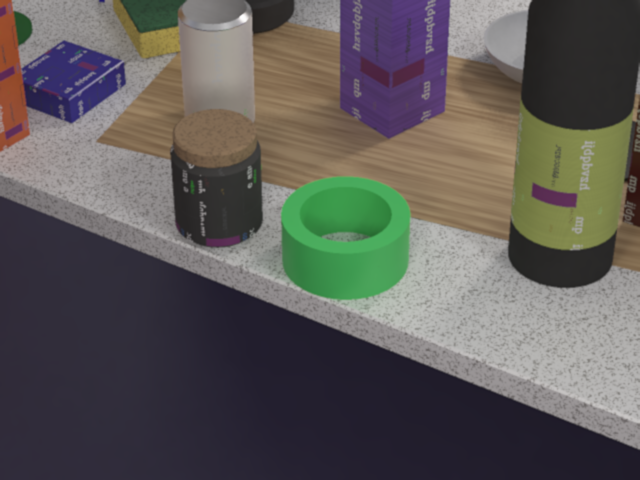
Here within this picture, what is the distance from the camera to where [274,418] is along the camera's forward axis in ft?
7.557

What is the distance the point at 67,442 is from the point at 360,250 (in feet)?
3.570

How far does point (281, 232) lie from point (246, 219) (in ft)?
0.121

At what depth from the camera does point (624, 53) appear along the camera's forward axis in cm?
119.6

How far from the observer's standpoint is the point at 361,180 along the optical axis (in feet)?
4.476

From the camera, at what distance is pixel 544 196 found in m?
1.276

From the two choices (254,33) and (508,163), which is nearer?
(508,163)

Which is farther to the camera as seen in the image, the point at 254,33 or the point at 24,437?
the point at 24,437

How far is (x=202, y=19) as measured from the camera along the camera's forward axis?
56.34 inches

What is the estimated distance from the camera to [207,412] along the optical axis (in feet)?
7.591

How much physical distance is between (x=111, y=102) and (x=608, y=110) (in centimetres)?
53.4

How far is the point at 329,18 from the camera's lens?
1678 millimetres

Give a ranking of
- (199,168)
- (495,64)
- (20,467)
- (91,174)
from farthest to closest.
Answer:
(20,467)
(495,64)
(91,174)
(199,168)

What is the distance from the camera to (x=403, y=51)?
145.1 centimetres

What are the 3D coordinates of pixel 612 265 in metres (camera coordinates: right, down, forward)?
(0.244, 0.021, 1.348)

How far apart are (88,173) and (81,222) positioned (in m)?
0.051

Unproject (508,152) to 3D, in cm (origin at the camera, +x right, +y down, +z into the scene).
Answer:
(17.3, -8.0, 147.9)

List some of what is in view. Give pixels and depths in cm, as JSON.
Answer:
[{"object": "jar", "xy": [216, 178], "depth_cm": 131.9}]
